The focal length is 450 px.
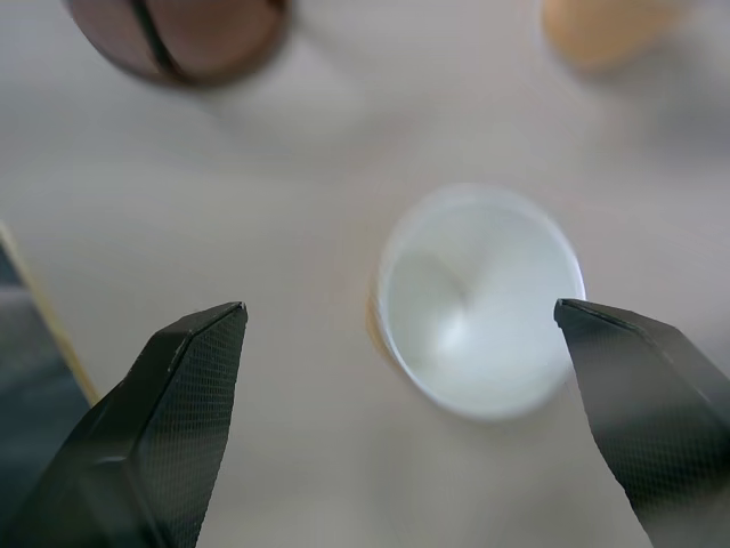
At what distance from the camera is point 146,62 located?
8.49 inches

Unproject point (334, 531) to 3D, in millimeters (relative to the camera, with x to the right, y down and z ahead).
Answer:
(-11, 117, 204)

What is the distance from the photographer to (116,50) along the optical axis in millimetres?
213

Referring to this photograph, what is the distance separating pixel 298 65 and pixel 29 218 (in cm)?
14.9

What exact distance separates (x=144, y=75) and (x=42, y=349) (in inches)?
5.53

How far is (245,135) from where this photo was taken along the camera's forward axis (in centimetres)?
22.6

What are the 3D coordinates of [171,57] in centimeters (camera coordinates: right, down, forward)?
(-9.2, -10.7, 21.9)

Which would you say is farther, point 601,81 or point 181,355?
point 601,81

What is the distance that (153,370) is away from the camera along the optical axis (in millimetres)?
67

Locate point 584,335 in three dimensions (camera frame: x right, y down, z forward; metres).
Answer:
(0.046, 0.012, 0.091)

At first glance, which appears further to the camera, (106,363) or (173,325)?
(106,363)

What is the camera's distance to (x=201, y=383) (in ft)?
0.249

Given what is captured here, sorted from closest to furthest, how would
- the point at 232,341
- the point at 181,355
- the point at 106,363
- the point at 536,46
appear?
the point at 181,355
the point at 232,341
the point at 106,363
the point at 536,46

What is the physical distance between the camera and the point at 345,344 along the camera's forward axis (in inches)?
8.64

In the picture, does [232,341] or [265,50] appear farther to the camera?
[265,50]

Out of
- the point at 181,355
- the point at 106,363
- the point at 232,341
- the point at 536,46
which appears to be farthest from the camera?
the point at 536,46

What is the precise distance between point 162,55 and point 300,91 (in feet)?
0.225

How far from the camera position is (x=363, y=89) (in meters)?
0.240

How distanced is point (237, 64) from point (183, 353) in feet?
0.654

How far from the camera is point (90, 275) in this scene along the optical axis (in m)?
0.208

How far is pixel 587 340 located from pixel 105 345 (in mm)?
202

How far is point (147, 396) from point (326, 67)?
0.709 ft

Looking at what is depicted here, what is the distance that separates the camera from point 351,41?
0.792 feet
